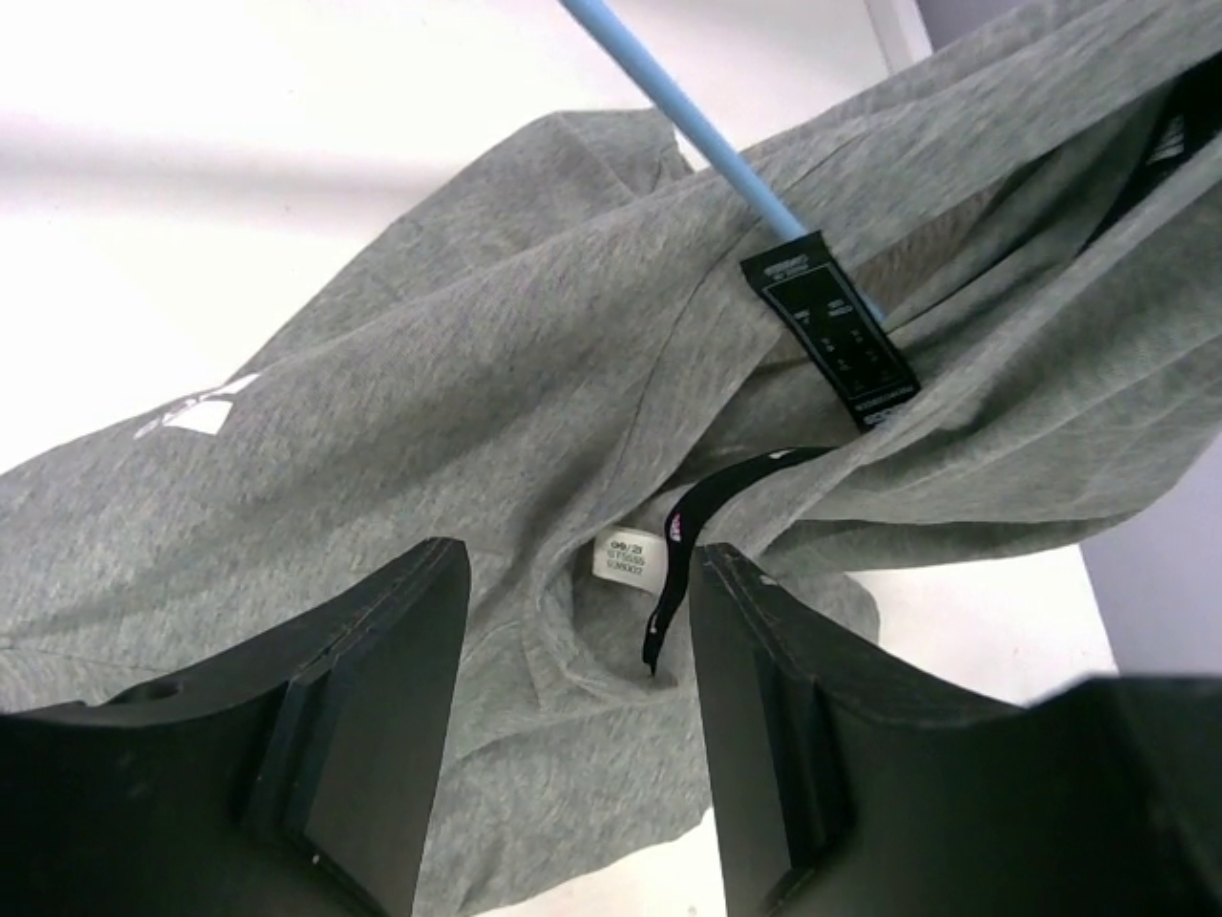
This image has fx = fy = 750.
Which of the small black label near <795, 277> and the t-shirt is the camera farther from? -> The t-shirt is further away.
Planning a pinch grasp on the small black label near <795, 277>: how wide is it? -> 1.5 cm
